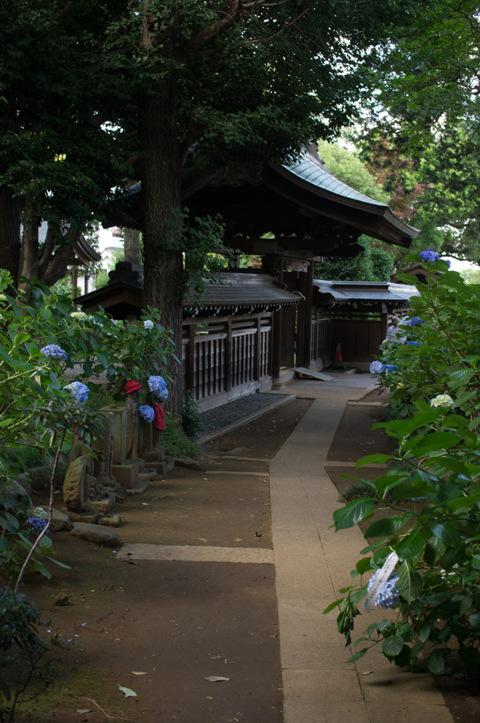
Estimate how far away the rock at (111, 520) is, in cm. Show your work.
Edges: (97, 520), (121, 520)
True span ≈ 20.5 cm
Span in the image = 121 - 97 = 24 px
Focal length ≈ 580 px
Depth = focal length · true span / span in the image = 580 · 20.5 / 24 = 495.4 cm
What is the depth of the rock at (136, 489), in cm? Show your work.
Edges: (129, 494), (149, 481)
True span ≈ 25.7 cm
Span in the image = √((149 - 129)² + (494 - 481)²) = 24 px
Depth = focal length · true span / span in the image = 580 · 25.7 / 24 = 621.1 cm
